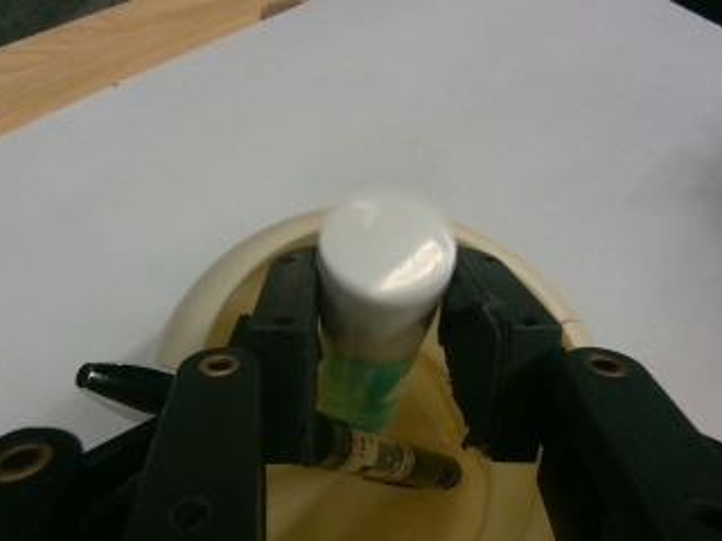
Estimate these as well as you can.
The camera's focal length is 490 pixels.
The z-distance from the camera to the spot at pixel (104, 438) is 6.7 in.
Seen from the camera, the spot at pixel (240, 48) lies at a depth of 11.8 in.
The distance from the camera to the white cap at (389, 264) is 3.0 in.
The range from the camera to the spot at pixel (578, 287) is 9.5 in.
